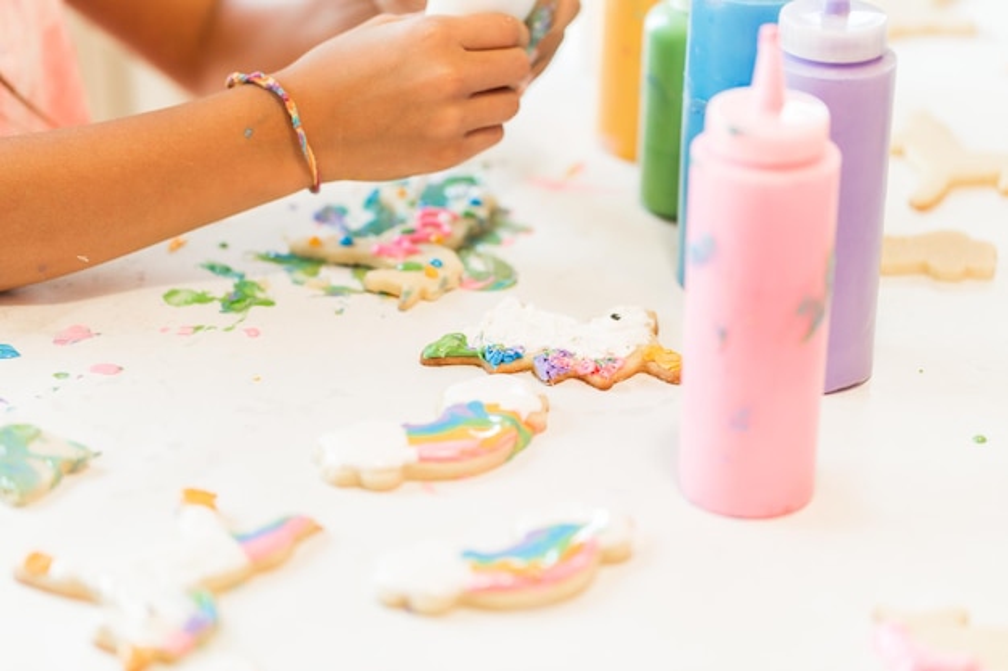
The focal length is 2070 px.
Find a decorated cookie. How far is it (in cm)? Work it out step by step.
Position in the image: (559, 346)
Opposite edges: (430, 343), (678, 356)
Size in the image = sqrt((678 - 430)**2 + (356 - 343)**2) = 248 px
Real size ~ 10.1 cm
Depth = focal length * real size / size in the image = 2070 * 10.1 / 248 = 84.3 cm
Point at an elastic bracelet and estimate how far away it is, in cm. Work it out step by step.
Position in the image: (290, 111)
Opposite edges: (253, 73), (321, 179)
Size in the image = sqrt((321 - 253)**2 + (179 - 73)**2) = 126 px
Real size ~ 5.5 cm
Depth = focal length * real size / size in the image = 2070 * 5.5 / 126 = 90.4 cm
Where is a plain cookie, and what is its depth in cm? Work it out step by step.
Position in the image: (939, 256)
Opposite edges: (883, 253), (995, 259)
Size in the image = sqrt((995 - 883)**2 + (259 - 253)**2) = 112 px
Real size ~ 5.0 cm
Depth = focal length * real size / size in the image = 2070 * 5.0 / 112 = 92.4 cm
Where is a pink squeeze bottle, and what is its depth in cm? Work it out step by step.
Position in the image: (757, 295)
Opposite edges: (747, 517), (772, 24)
Size in the image = sqrt((772 - 747)**2 + (517 - 24)**2) = 494 px
Real size ~ 17.0 cm
Depth = focal length * real size / size in the image = 2070 * 17.0 / 494 = 71.2 cm
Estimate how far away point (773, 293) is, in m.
0.708
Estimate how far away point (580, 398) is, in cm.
81.6
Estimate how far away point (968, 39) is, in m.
1.155
